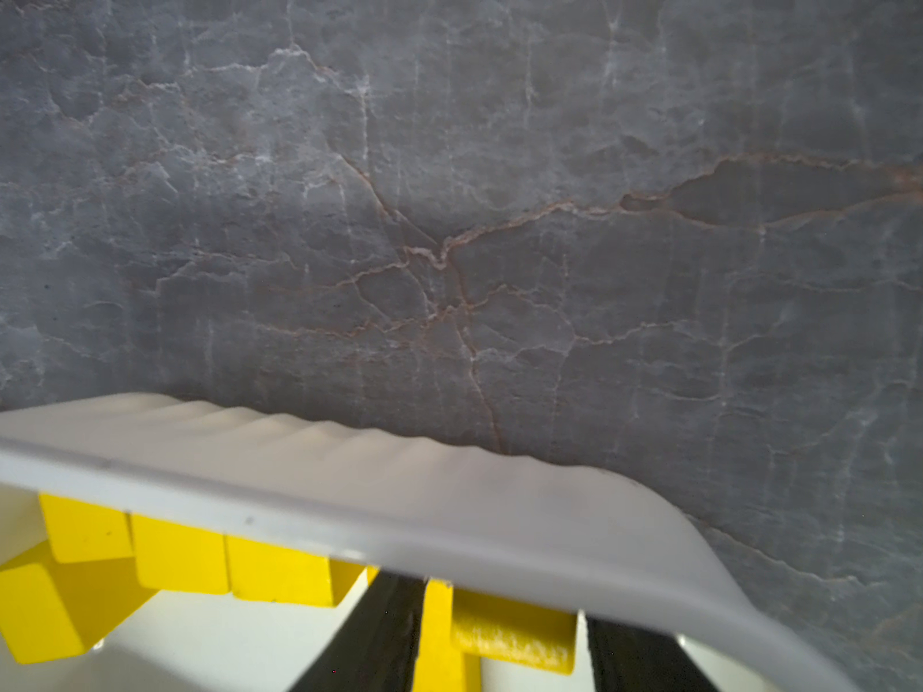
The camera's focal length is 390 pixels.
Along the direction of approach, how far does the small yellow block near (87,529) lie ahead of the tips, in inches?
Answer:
Around 0.3 inches to go.
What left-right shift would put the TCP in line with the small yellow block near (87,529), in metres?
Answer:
I'd say 0.111 metres to the left.
